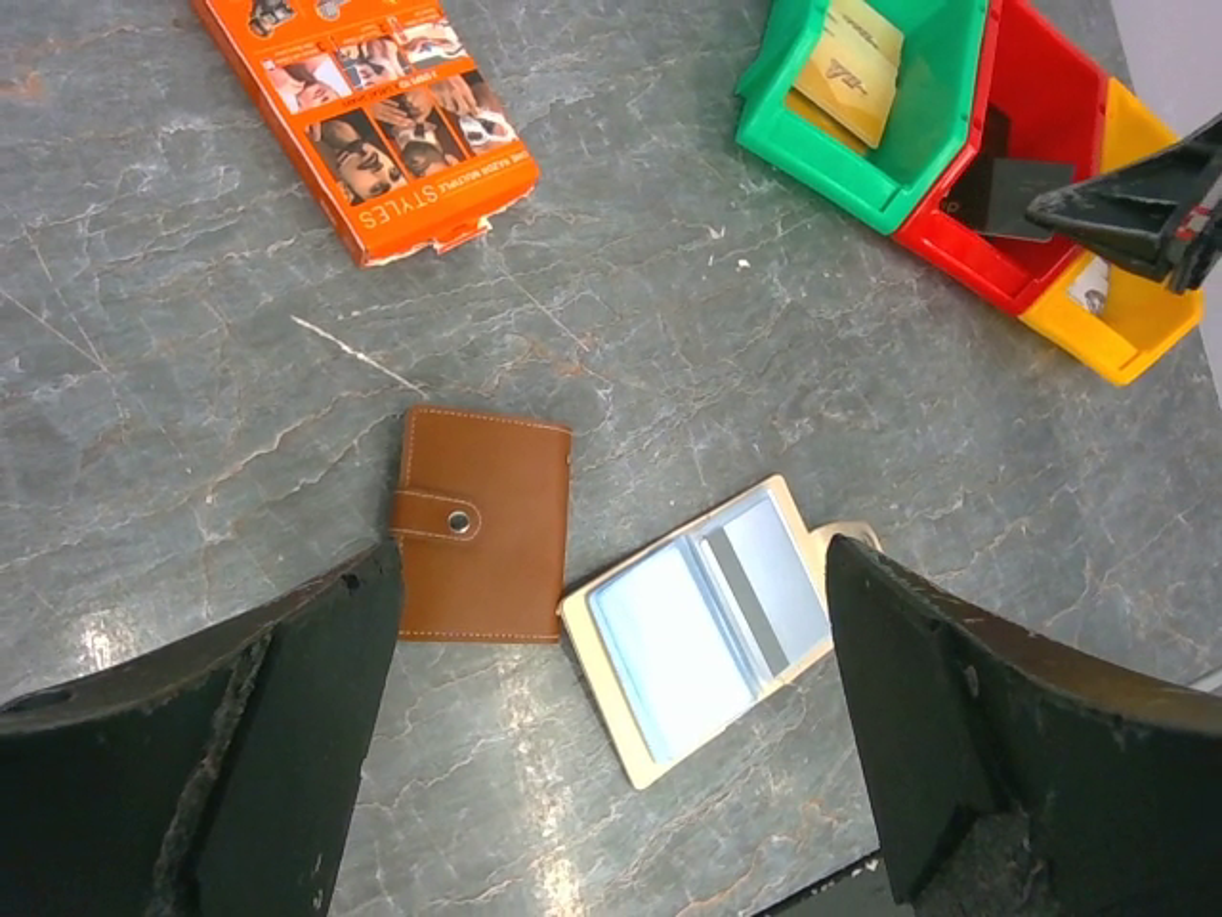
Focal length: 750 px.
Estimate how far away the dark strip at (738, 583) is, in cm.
41.1
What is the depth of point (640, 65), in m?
0.440
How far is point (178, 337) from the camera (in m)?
0.311
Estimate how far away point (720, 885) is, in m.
0.380
